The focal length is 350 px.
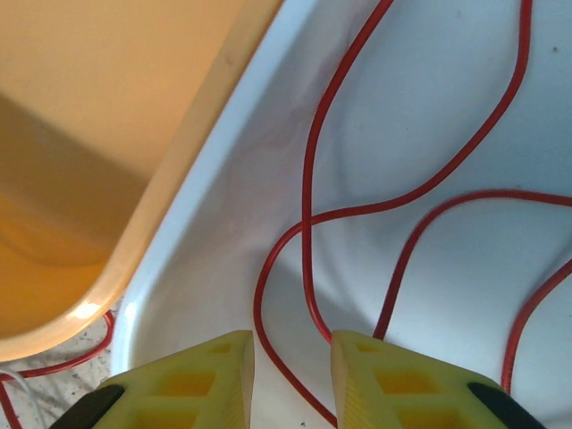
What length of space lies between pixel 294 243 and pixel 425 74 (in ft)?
0.248

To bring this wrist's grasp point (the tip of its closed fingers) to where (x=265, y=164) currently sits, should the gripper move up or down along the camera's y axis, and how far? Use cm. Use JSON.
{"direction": "up", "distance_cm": 5.0}

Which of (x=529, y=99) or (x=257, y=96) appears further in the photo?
(x=529, y=99)

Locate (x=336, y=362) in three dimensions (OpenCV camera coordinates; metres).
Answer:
(0.012, 0.035, 0.085)

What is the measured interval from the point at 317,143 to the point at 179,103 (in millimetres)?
55

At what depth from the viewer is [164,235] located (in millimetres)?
74

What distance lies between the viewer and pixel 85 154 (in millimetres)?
139

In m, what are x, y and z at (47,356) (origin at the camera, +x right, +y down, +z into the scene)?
(-0.108, 0.062, 0.155)

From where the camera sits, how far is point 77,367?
0.508ft

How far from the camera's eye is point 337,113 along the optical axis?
12.4 centimetres

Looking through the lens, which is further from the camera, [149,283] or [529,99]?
[529,99]

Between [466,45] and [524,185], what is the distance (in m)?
0.053

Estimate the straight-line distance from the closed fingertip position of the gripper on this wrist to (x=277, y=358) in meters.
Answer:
0.051

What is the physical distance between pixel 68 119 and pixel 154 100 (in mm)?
37

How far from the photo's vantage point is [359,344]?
0.263 ft

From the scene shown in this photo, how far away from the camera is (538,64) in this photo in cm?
11.6

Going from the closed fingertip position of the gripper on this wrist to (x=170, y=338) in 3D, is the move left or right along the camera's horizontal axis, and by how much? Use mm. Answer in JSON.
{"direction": "left", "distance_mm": 33}

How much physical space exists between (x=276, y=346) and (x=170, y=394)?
73 millimetres

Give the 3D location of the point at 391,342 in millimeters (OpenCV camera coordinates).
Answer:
(40, 48, 133)

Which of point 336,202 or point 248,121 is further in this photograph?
point 336,202

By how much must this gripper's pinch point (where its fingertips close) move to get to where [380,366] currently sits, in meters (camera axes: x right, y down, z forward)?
(0.017, -0.004, -0.023)

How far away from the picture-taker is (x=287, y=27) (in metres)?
0.067

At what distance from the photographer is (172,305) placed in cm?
8.8

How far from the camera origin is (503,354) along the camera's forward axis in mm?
128

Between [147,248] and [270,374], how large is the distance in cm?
9.5
